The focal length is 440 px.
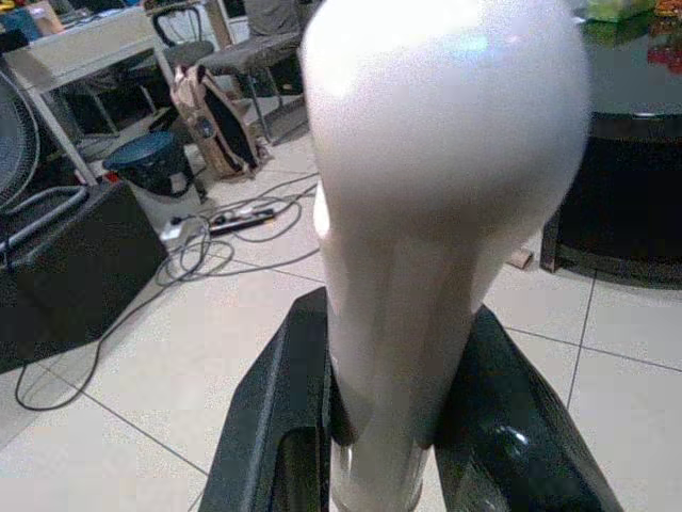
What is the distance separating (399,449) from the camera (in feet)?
0.238

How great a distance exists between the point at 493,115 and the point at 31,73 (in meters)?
1.554

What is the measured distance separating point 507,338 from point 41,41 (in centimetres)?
159.0

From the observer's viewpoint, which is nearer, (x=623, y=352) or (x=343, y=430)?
(x=343, y=430)

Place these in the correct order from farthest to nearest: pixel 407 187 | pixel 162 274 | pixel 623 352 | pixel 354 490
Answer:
1. pixel 162 274
2. pixel 623 352
3. pixel 354 490
4. pixel 407 187

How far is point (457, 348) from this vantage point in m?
0.060

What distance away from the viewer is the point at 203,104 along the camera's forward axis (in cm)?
157.9

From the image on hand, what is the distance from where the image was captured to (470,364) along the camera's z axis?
0.067 metres

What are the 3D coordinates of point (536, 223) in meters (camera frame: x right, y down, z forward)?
(0.029, -0.005, 0.064)

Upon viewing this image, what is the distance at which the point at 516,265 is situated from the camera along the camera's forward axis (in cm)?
101.2

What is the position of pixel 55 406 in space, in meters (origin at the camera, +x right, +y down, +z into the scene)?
(-0.666, 0.350, 0.999)

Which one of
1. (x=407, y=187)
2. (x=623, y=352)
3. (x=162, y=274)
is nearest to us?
(x=407, y=187)

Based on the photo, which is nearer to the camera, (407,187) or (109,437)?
(407,187)

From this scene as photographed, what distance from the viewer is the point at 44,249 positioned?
3.335 feet

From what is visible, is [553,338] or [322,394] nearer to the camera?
[322,394]

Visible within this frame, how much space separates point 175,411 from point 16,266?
0.492 meters

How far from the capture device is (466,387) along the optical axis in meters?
0.064

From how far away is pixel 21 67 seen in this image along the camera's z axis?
1199 mm

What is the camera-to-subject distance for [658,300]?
0.870 meters

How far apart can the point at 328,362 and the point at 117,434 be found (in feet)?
3.378

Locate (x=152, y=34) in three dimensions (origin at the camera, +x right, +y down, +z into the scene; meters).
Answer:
(-0.676, -0.786, 1.528)

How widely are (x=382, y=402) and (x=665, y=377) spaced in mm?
923
